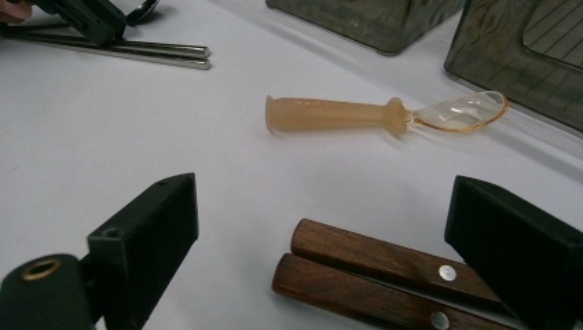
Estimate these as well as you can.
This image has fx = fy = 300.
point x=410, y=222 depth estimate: 13.5 centimeters
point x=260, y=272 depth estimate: 12.8 centimeters
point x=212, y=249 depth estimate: 13.7 centimeters
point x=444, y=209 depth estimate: 13.7 centimeters
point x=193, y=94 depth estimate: 21.2 centimeters
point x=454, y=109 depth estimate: 17.1 centimeters
